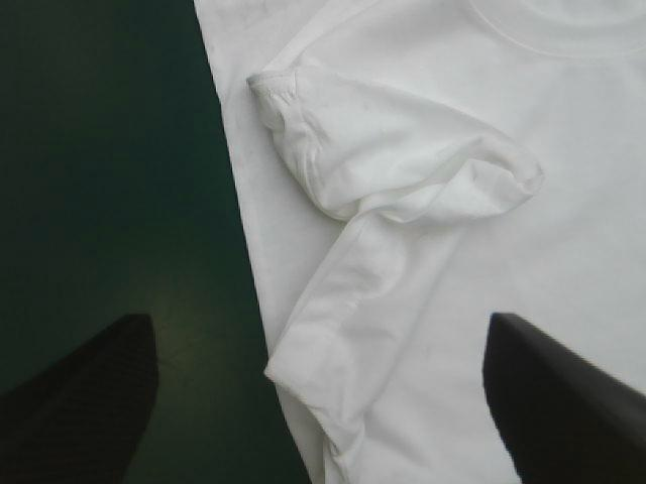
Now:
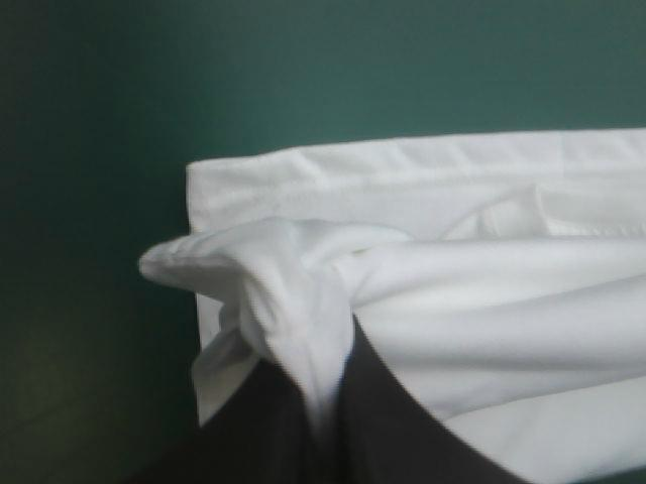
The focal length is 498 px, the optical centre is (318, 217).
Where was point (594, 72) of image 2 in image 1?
out of view
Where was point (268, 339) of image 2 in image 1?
moved
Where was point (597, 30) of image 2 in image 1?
out of view
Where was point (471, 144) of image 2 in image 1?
out of view
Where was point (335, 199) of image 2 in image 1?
out of view
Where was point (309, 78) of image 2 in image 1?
out of view
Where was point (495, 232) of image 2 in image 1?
out of view
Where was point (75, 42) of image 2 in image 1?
out of view
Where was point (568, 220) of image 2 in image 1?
out of view
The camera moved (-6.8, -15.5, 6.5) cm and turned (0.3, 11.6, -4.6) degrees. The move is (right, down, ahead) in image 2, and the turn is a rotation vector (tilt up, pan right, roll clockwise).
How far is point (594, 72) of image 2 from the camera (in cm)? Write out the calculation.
Match in image 1: out of view, so can't triangulate
Depth by eye ≈ 23.6 cm
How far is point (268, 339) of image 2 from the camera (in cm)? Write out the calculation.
Match in image 1: it moved, so can't triangulate
Depth by eye ≈ 9.6 cm
